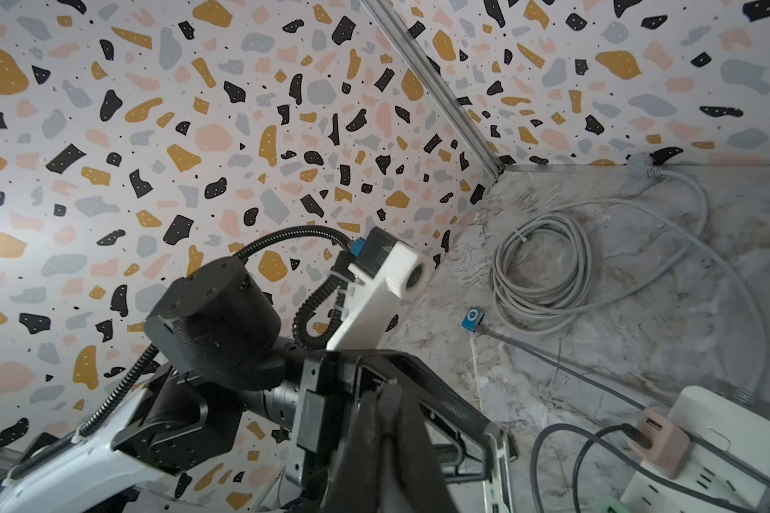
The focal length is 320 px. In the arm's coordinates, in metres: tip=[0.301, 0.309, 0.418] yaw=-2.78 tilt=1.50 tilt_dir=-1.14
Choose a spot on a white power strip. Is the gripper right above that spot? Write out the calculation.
White power strip: at (738, 431)
Where the gripper would land: below the picture
Gap right in the picture: about 0.107 m
Gap up in the picture: about 0.103 m
Picture right, in the arm's axes = (cos(yaw), sin(yaw)) = (cos(-2.78), sin(-2.78)) = (-0.935, -0.354)
Picture up, in the arm's axes = (-sin(yaw), cos(yaw)) = (0.354, -0.935)
Move = gap right * picture right + gap up * picture up = 0.107 * (-0.935, -0.354) + 0.103 * (0.354, -0.935) = (-0.064, -0.134) m
Goal = tip + move = (0.301, 0.309) + (-0.064, -0.134) = (0.237, 0.175) m
Distance to move = sqrt((-0.064)^2 + (-0.134)^2) = 0.148 m
Lined up (within 0.02 m)? 0.148 >= 0.02, so no
